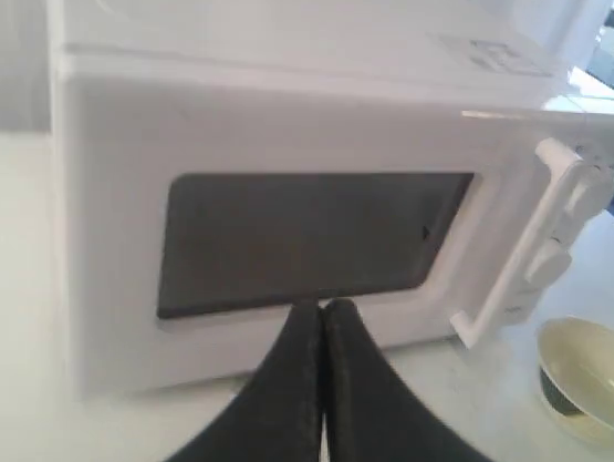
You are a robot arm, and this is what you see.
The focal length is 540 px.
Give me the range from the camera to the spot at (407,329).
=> 49 cm
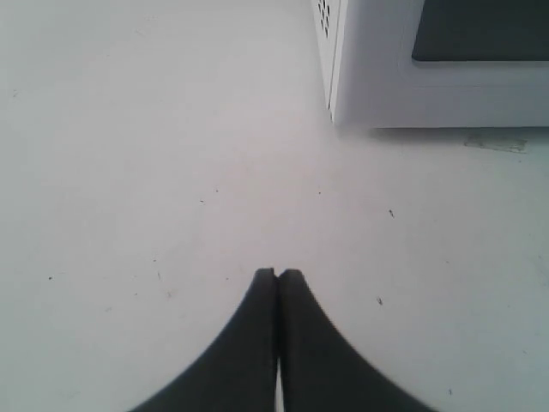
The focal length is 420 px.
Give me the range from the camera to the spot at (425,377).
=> 22 cm
